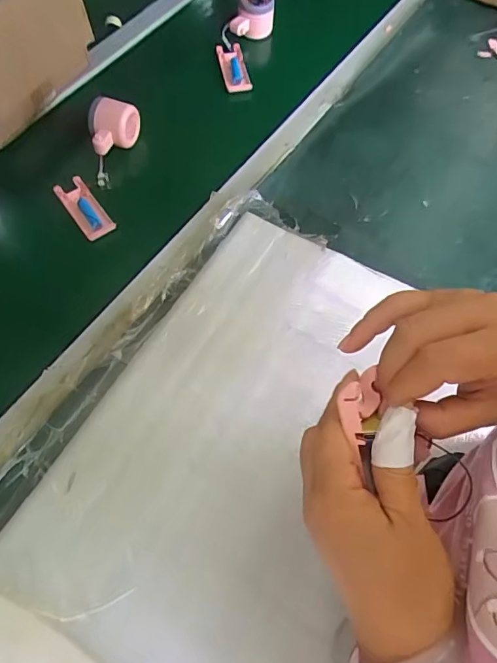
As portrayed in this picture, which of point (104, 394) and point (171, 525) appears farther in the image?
point (104, 394)

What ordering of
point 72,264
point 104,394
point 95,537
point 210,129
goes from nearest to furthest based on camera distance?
point 95,537, point 104,394, point 210,129, point 72,264

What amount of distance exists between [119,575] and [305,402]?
0.255 meters

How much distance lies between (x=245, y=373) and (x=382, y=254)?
0.249 metres

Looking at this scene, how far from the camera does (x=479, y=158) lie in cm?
68.4

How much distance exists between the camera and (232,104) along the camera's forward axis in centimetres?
83.0

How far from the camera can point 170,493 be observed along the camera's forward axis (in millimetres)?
463

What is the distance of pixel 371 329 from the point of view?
0.270 meters

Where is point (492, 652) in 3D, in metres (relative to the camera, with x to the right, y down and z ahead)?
(0.096, 0.127, 0.179)

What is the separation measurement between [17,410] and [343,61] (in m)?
0.713

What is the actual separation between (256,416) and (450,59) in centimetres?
70.0

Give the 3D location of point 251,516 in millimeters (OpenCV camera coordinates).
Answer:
(3, 189, 464)

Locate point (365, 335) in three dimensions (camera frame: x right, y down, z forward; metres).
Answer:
(0.070, 0.003, 0.271)

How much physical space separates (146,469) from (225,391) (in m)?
0.117

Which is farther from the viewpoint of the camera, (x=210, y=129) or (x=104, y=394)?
(x=210, y=129)

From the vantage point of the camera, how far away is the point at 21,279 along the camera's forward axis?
3.375 ft

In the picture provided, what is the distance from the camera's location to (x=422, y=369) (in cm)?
22.8

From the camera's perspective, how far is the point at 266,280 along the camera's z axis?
0.564 metres

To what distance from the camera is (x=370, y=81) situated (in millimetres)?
733

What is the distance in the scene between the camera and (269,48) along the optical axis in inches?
31.06

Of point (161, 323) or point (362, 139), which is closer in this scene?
point (161, 323)

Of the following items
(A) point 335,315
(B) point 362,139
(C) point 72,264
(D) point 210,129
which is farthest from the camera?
(C) point 72,264
